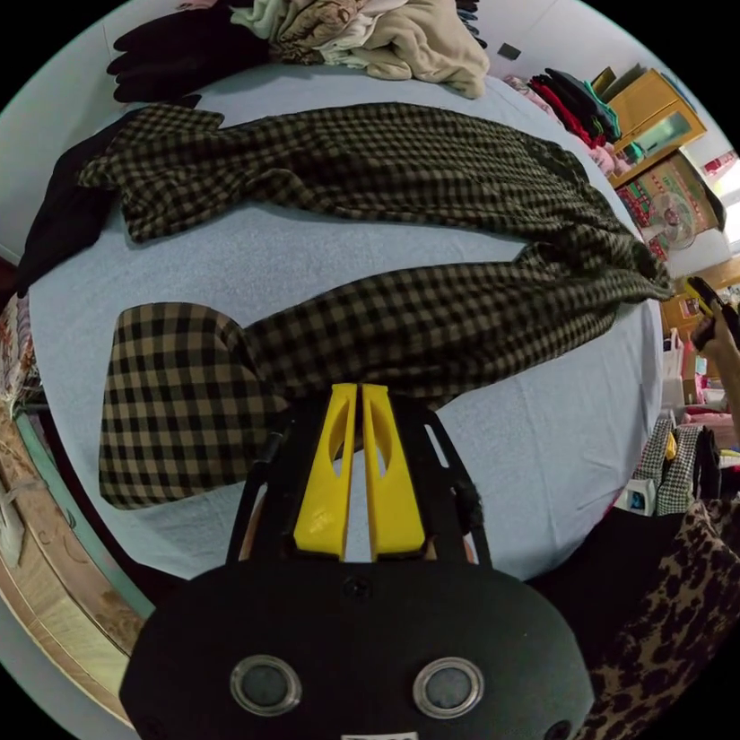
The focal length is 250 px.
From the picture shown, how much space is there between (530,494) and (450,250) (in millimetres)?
267

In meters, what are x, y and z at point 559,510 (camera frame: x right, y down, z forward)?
(0.235, 0.164, 0.227)

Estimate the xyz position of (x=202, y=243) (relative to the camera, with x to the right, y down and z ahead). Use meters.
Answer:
(-0.147, -0.117, 0.181)

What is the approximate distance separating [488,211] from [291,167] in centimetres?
21.8

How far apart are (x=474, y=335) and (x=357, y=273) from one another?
0.112 meters

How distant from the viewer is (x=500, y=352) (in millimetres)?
216

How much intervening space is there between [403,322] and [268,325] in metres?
0.101

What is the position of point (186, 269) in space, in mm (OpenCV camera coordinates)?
(-157, -91, 175)

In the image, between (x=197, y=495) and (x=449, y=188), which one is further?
(x=449, y=188)

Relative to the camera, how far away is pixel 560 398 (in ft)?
0.803

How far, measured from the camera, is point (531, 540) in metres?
0.214

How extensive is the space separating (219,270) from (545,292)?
319 mm

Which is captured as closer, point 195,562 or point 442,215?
point 195,562

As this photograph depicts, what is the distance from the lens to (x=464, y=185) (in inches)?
9.22

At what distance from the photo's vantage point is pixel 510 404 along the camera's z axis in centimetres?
22.6

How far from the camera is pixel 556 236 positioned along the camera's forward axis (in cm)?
27.3

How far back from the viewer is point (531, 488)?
0.726 feet

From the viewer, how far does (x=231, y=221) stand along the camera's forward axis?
19.0 centimetres

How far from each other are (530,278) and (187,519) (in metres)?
0.407

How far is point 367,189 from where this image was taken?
218mm
